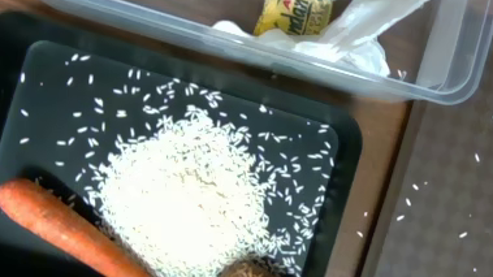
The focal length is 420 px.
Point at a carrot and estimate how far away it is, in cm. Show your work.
Position in the image: (34, 208)
Endpoints: (69, 254), (89, 224)
Span in the image = sqrt((89 - 69)^2 + (254 - 224)^2) = 36 px
Real span: about 2.5 cm
Distance from the camera = focal length * real span / span in the image = 420 * 2.5 / 36 = 29.2 cm
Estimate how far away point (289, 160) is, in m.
0.34
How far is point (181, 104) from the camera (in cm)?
33.0
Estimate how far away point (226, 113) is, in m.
0.33
